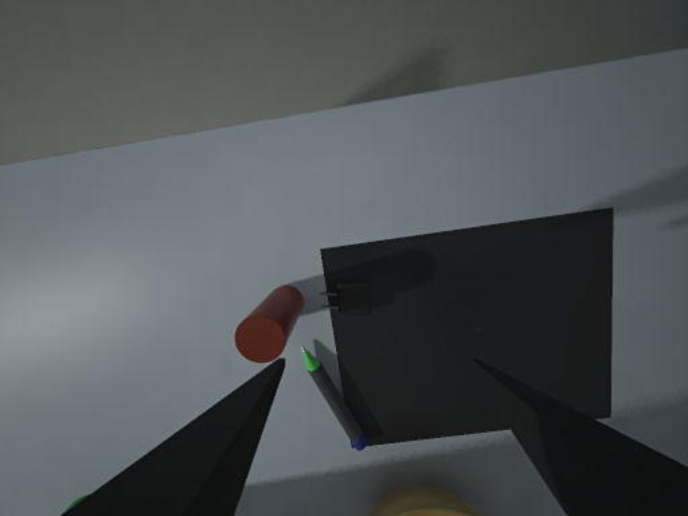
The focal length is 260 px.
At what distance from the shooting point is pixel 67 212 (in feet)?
0.802

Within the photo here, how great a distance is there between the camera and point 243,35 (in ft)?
3.035

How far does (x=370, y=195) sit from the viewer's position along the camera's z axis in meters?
0.239

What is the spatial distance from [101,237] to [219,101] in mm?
929

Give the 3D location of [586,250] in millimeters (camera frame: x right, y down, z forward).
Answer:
(225, -7, 244)

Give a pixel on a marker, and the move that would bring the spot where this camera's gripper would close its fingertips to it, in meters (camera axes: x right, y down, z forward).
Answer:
(335, 401), offset (-0.024, 0.089, 0.128)

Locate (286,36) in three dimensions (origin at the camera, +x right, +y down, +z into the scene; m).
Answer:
(-0.201, -0.779, 0.924)

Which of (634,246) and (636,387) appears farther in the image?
(636,387)

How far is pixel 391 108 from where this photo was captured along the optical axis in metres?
0.227

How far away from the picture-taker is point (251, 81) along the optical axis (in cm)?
94.8

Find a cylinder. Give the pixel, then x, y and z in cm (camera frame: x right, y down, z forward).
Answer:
(269, 325), at (-5.0, 4.5, 17.5)

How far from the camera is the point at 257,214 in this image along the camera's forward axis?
243 mm

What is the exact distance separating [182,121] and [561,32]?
138.5 centimetres

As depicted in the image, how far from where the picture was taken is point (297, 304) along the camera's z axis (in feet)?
0.748

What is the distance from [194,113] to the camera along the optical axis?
967 mm

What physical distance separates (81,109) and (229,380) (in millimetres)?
1293

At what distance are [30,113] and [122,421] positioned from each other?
4.462 ft

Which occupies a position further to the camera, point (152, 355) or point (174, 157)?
point (152, 355)
